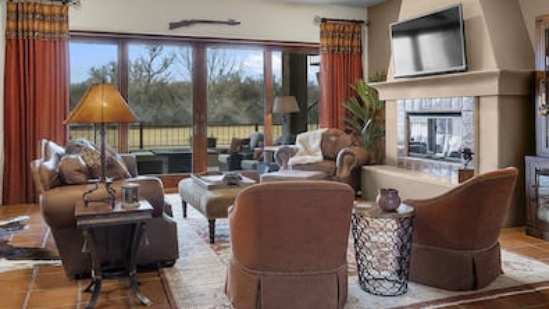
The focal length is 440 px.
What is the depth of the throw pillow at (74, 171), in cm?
319.7
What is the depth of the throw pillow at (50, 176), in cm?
312.5
